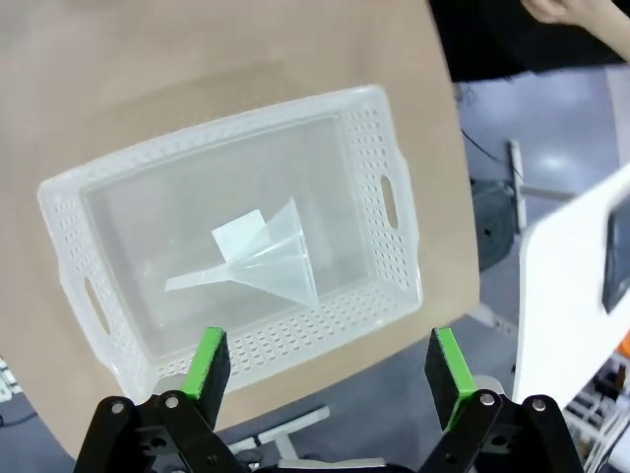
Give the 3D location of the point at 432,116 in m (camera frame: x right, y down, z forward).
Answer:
(0.139, -0.151, 0.396)

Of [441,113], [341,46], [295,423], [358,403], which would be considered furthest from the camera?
[358,403]

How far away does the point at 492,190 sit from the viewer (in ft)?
3.52

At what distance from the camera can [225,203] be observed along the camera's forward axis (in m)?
0.33

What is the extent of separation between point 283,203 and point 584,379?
100.3 cm

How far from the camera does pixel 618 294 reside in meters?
0.69

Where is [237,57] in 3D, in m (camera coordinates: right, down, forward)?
(-0.075, -0.175, 0.302)

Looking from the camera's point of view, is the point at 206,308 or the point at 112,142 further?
the point at 206,308

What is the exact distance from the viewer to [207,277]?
334 mm

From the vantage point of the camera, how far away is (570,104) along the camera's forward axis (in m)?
1.83

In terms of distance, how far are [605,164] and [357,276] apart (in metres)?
2.95

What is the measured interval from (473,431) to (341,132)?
1.046 ft

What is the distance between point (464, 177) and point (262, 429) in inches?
57.50

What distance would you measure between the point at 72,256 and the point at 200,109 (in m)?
0.17

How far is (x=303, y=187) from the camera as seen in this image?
1.159 feet

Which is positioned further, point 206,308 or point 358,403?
point 358,403

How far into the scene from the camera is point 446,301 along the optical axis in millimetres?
460

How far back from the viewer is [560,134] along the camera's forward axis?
1825 mm

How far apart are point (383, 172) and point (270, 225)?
120mm

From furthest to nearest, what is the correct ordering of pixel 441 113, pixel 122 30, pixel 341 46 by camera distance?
pixel 441 113 → pixel 341 46 → pixel 122 30

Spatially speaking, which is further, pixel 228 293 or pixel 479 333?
pixel 479 333

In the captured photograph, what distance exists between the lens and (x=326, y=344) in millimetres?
315

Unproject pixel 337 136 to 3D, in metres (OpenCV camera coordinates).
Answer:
(0.021, -0.109, 0.356)
